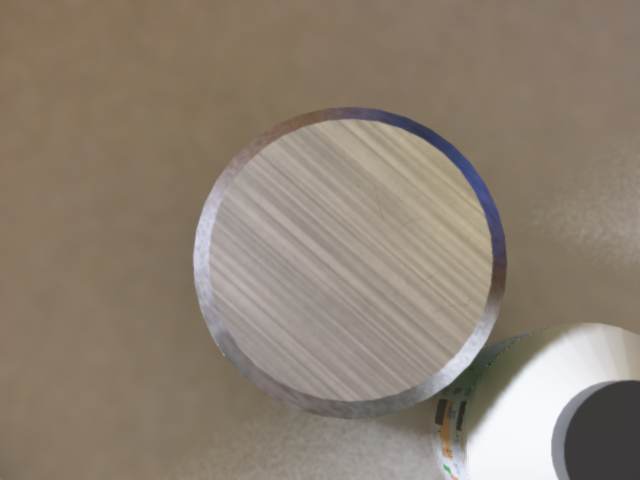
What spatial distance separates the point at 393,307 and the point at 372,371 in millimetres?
15

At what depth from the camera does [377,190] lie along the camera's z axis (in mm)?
258

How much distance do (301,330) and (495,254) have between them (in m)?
0.048

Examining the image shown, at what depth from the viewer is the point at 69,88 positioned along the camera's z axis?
0.374 metres

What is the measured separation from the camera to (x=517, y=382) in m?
0.261

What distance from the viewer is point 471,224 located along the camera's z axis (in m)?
0.257

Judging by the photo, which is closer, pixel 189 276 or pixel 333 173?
pixel 333 173

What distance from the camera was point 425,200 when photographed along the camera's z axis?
0.258m

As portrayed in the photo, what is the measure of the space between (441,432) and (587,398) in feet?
0.331

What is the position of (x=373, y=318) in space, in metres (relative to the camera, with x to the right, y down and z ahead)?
(0.012, 0.018, 0.254)

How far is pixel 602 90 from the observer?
374 mm

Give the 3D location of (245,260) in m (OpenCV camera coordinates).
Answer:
(-0.017, 0.005, 0.256)

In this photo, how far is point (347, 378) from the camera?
25.2 centimetres

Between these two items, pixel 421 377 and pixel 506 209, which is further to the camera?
pixel 506 209

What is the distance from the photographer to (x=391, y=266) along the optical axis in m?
0.256

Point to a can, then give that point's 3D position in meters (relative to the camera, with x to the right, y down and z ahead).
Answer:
(350,262), at (0.007, 0.005, 0.256)

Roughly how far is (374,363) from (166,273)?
131 millimetres
